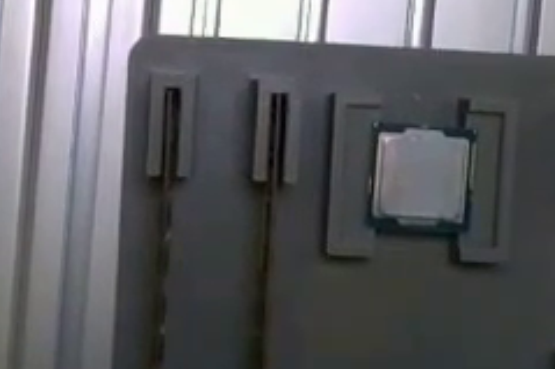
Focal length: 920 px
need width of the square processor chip 33 mm
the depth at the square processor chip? 318 mm
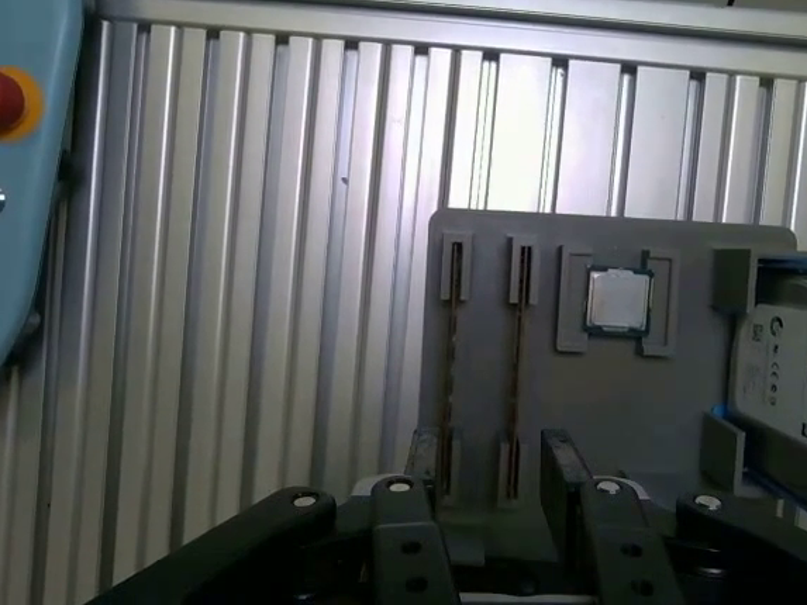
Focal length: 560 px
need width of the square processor 33 mm
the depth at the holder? 310 mm
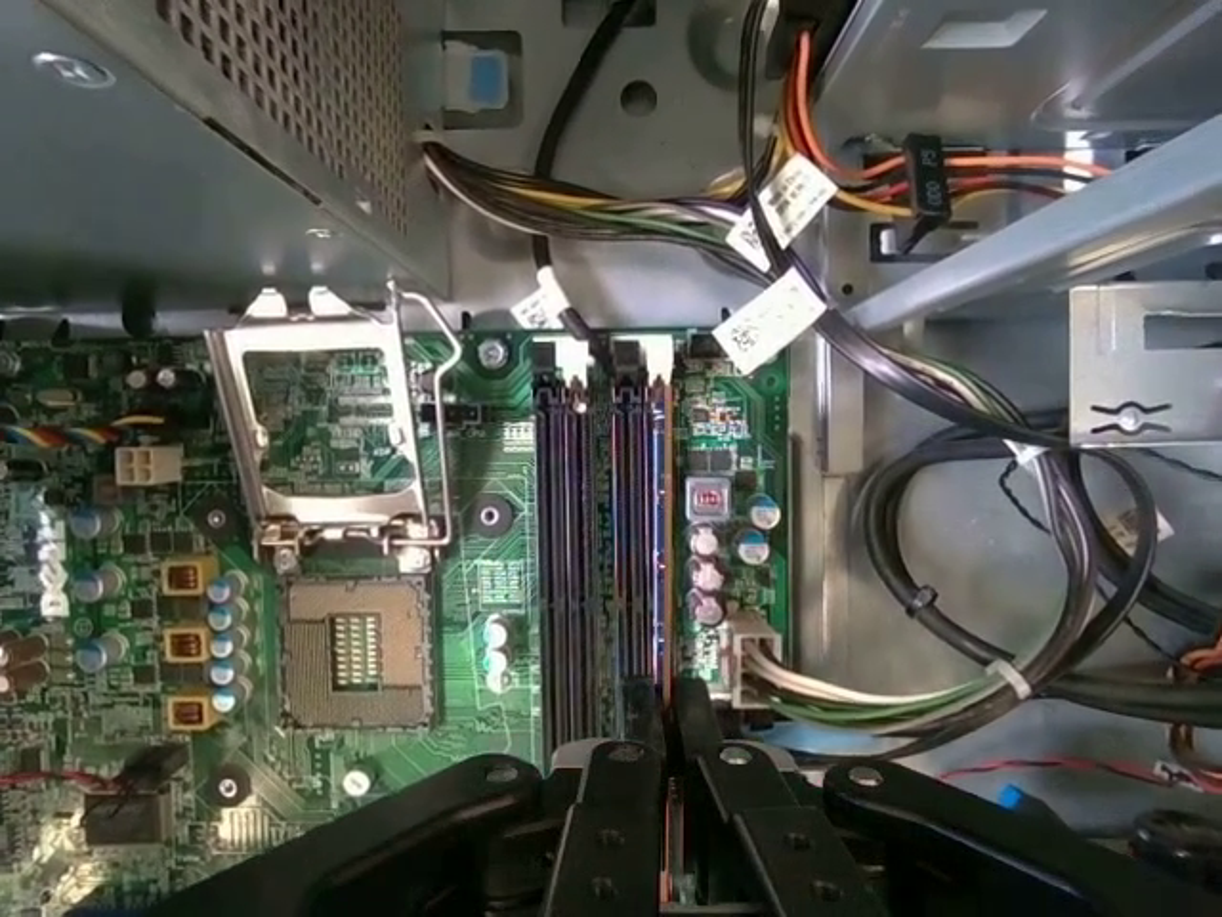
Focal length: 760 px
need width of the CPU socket 39 mm
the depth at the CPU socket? 205 mm
